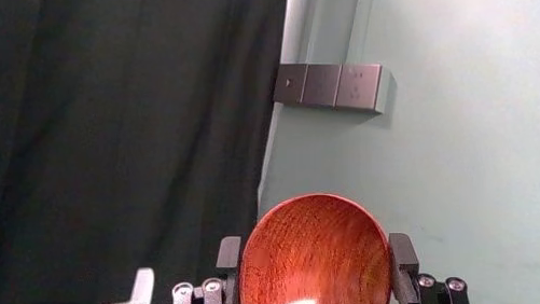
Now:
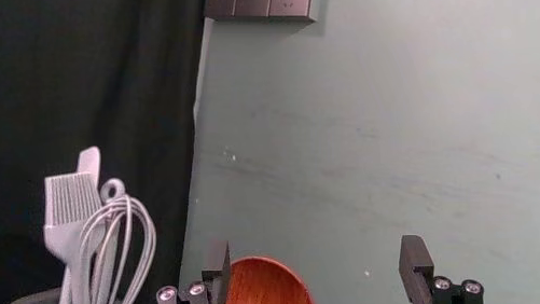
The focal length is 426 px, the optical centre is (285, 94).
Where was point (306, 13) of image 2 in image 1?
[373, 105]
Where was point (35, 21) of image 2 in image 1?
[121, 105]
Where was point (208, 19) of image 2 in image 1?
[277, 104]
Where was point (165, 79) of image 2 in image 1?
[233, 160]
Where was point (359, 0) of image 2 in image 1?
[427, 95]
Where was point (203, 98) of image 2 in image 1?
[268, 180]
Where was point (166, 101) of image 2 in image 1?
[232, 182]
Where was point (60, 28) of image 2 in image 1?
[142, 111]
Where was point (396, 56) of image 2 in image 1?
[465, 156]
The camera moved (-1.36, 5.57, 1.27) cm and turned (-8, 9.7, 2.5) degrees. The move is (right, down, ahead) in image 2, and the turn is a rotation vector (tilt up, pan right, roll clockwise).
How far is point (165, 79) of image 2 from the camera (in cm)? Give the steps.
Same point in image 1: (233, 160)
Lens distortion: small
With the camera's turn undone = (233, 160) rotated by (8, -9.7, -2.5) degrees = (160, 105)
Parallax in y = 105 − 79 = 26 px
Pixels from centre = 105 − 94 = 11 px
Depth = (focal length × move down − pixels from centre × move ahead) / parallax = (426 × 5.57 − 11 × 1.27) / 26 = (2372.82 − 13.97) / 26 = 2358.85 / 26 = 90.7 cm
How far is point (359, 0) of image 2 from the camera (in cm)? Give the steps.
Same point in image 1: (427, 95)
Lens distortion: small
With the camera's turn undone = (427, 95) rotated by (8, -9.7, -2.5) degrees = (350, 32)
Parallax in y = 32 − 0 = 32 px
Pixels from centre = 32 − 94 = -62 px
Depth = (focal length × move down − pixels from centre × move ahead) / parallax = (426 × 5.57 − (-62) × 1.27) / 32 = (2372.82 − (-78.74)) / 32 = 2451.56 / 32 = 76.6 cm
